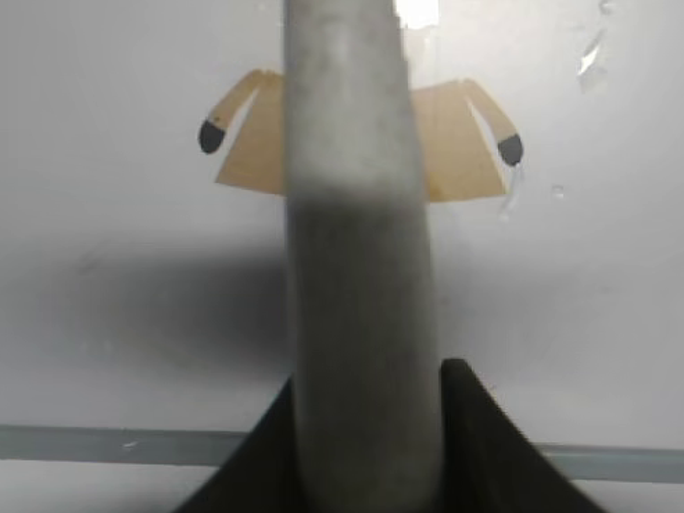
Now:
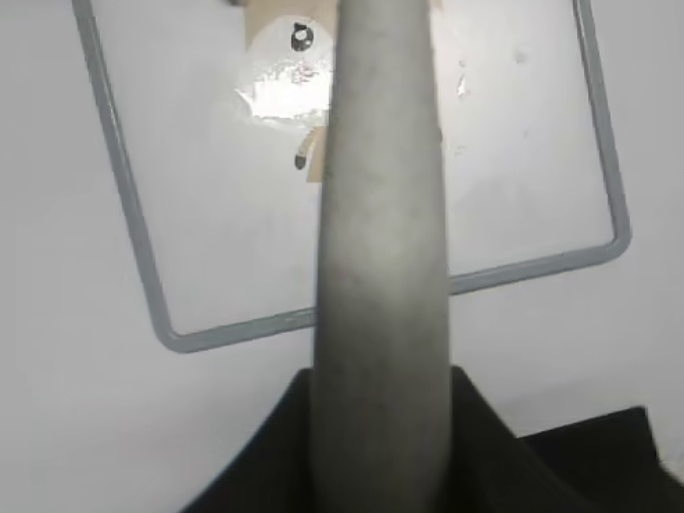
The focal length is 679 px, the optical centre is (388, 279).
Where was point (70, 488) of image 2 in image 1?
out of view
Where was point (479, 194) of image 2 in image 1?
[564, 294]
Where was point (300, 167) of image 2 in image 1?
[211, 147]
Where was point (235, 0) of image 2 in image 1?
out of view
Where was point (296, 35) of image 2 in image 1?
out of view
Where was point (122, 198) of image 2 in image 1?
out of view
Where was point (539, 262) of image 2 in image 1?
[646, 456]
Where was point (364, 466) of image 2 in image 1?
moved
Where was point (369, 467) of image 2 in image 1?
moved
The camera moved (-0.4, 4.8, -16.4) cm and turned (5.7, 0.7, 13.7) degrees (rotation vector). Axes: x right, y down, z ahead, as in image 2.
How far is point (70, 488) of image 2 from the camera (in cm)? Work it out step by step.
Same point in image 1: out of view, so can't triangulate
Depth ≈ 32.9 cm
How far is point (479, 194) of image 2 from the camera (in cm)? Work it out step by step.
Same point in image 1: (564, 294)
Lens distortion: small
Without the rotation = (564, 294) rotated by (-5.7, -0.7, -13.7) degrees = (563, 320)
Disparity in y = 320 − 194 = 126 px
Pixels from centre = 320 − 279 = 41 px
Depth = (focal length × move down − pixels from centre × move ahead) ÷ disparity = (679 × 4.8 − 41 × (-16.4)) ÷ 126 = (3259.2 − (-672.4)) ÷ 126 = 3931.6 ÷ 126 = 31.2 cm
